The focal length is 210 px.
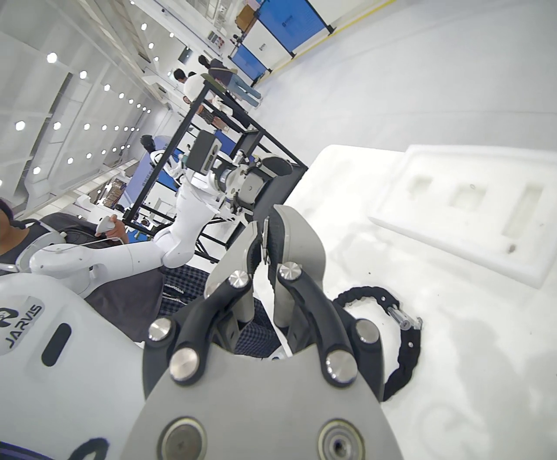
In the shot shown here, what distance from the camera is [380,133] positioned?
59.76 inches

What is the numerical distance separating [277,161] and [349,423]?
339mm

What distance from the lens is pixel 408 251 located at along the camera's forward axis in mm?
415

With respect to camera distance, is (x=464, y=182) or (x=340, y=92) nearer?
(x=464, y=182)

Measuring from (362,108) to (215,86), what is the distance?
1482mm

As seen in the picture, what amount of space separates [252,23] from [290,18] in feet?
2.374

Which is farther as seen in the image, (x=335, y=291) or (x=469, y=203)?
(x=335, y=291)

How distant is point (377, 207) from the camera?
0.479m

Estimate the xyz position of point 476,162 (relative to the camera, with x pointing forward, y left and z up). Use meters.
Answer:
(0.351, -0.382, 0.111)

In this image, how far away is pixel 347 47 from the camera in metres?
2.632

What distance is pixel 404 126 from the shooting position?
4.514 ft

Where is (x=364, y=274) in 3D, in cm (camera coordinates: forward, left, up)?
(46.8, -21.7, -11.9)

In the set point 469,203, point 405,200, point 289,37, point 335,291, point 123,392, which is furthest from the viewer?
point 289,37

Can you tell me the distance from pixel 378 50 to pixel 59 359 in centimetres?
301.3

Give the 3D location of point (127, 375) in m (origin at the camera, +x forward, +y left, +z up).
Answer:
(0.336, 0.240, -0.259)

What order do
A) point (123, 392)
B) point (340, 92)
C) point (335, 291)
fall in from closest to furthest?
1. point (123, 392)
2. point (335, 291)
3. point (340, 92)

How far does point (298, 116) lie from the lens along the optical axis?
280.7 cm

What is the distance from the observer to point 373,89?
181.2cm

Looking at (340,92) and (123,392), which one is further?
(340,92)

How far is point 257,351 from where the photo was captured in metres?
1.004

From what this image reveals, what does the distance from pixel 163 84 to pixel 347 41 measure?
4.799m

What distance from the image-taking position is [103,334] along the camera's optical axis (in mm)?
349

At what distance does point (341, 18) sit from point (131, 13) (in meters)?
4.099
